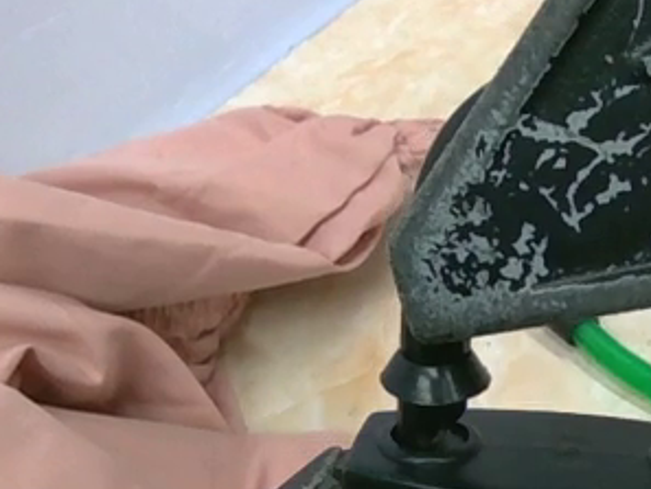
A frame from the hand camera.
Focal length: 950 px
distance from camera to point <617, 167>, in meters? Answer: 0.093 m
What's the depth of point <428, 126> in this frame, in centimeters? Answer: 45.2 cm
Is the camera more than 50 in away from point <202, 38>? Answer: no
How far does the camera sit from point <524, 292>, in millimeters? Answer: 98 mm
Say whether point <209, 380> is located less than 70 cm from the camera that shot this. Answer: yes
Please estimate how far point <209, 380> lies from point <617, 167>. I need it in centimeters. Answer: 38.1 cm
